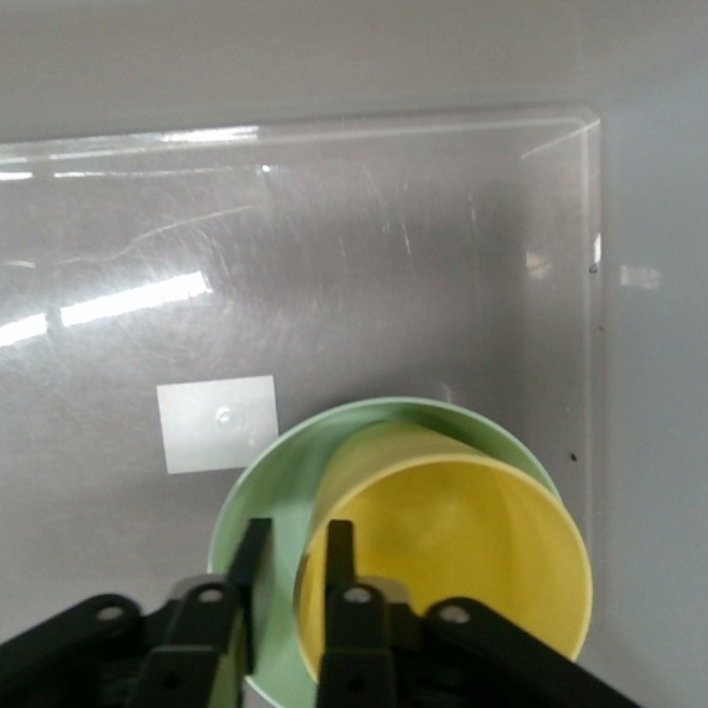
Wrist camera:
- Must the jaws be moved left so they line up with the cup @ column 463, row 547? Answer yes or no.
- no
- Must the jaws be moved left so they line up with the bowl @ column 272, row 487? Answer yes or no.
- yes
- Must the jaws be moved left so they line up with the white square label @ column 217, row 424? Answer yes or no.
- yes
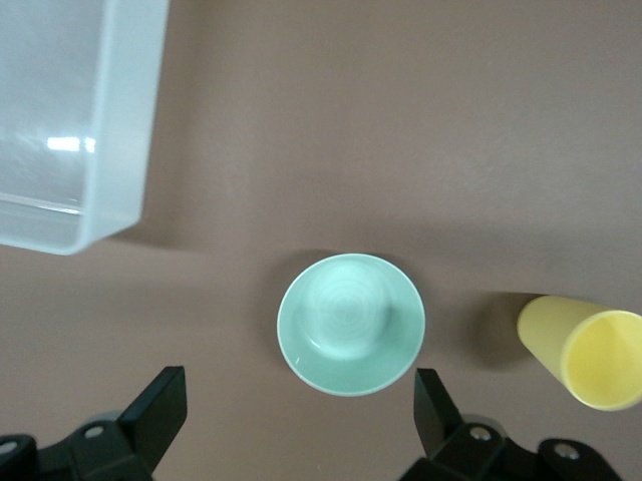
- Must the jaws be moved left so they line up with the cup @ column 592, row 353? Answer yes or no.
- no
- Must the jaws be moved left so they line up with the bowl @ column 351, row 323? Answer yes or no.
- no
